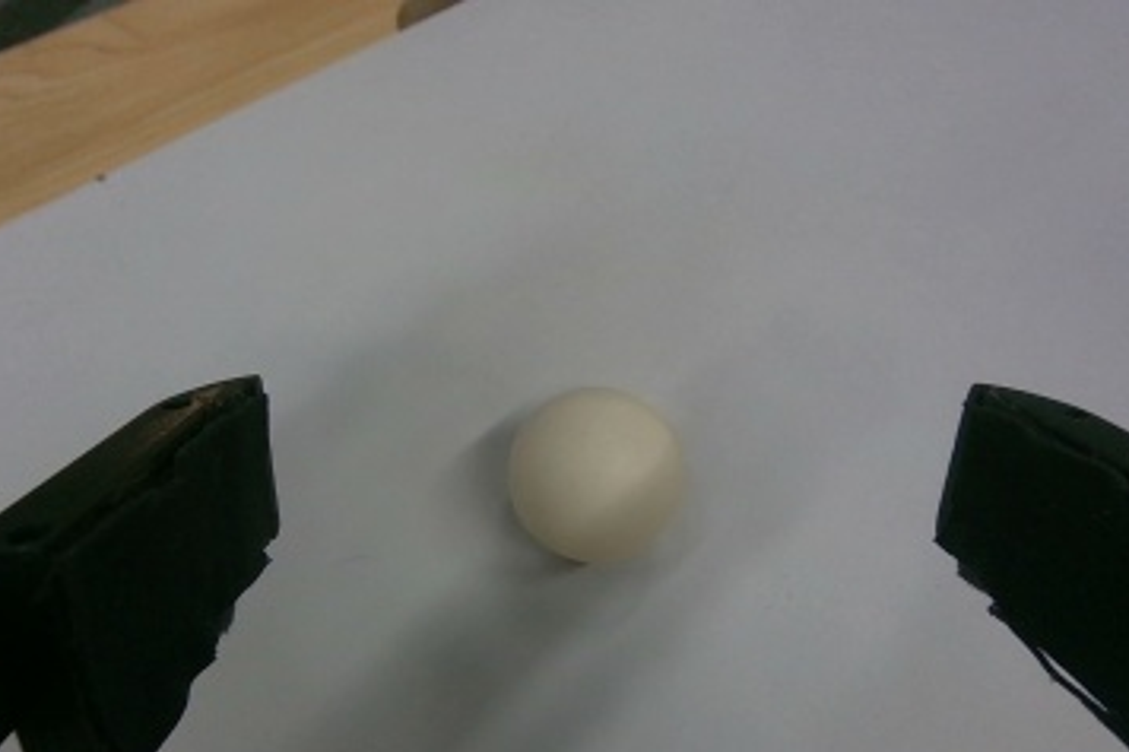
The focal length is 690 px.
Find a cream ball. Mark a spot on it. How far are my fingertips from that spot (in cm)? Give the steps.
Where the fingertips would meet: at (600, 427), depth ≈ 11.4 cm
Cream ball: at (597, 474), depth ≈ 14.6 cm
Ahead = object depth - fingertip depth = 14.6 - 11.4 = 3.2 cm
Right of the fingertips ≈ 0.2 cm
Down from the fingertips ≈ 1.2 cm
Straight-line distance = √(ahead² + right² + down²) = √(3.2² + 0.2² + 1.2²) = 3.4 cm
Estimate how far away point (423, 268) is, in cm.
20.5
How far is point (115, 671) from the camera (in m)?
0.06
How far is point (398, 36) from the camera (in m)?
0.25
